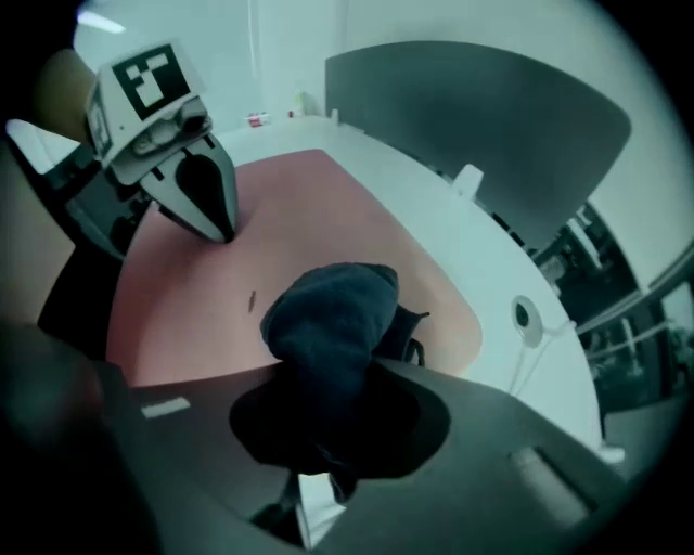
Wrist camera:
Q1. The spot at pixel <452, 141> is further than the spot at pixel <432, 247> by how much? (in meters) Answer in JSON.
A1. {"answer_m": 0.033}

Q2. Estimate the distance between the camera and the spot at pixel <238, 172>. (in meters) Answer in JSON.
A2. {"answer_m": 0.250}

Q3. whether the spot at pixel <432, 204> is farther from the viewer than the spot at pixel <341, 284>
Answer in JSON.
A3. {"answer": true}

